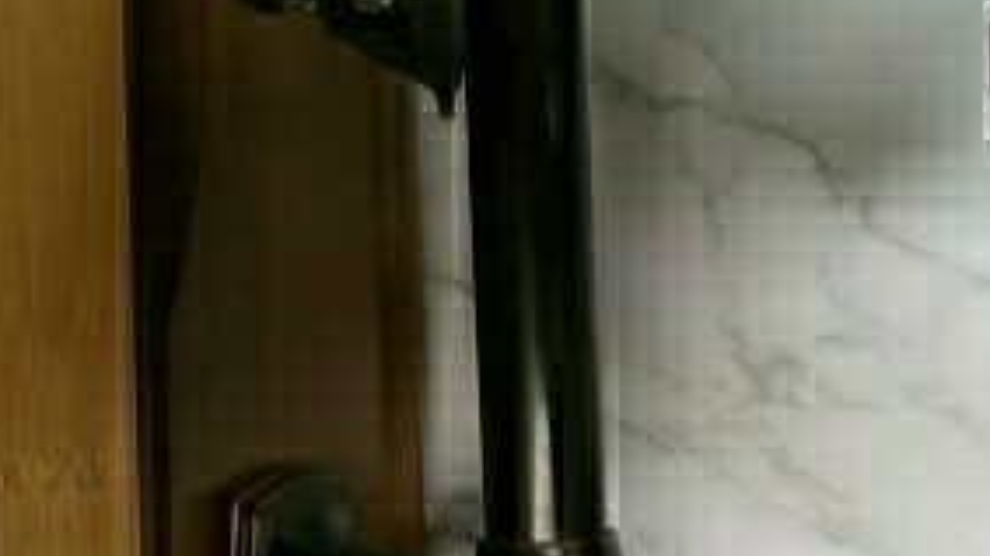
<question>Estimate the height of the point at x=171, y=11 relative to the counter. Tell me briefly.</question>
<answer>Its height is 11.5 cm.</answer>
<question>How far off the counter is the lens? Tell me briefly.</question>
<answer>It's 26.2 cm up.</answer>
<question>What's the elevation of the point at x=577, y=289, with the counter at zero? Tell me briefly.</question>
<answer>It's 7.9 cm up.</answer>
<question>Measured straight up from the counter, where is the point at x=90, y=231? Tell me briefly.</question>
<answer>Its height is 12.9 cm.</answer>
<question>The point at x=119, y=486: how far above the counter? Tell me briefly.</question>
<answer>Its height is 12.9 cm.</answer>
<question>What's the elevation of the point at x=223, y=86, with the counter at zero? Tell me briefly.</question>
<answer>Its height is 9.8 cm.</answer>
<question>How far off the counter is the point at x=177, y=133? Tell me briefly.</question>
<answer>Its height is 11.4 cm.</answer>
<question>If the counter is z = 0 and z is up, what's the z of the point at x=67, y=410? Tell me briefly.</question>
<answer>Its height is 12.9 cm.</answer>
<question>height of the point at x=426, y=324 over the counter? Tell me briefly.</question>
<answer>Its height is 0.0 cm.</answer>
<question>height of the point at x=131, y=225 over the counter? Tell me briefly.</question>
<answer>It's 12.8 cm up.</answer>
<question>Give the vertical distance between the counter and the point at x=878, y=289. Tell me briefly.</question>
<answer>It's 0.0 cm up.</answer>
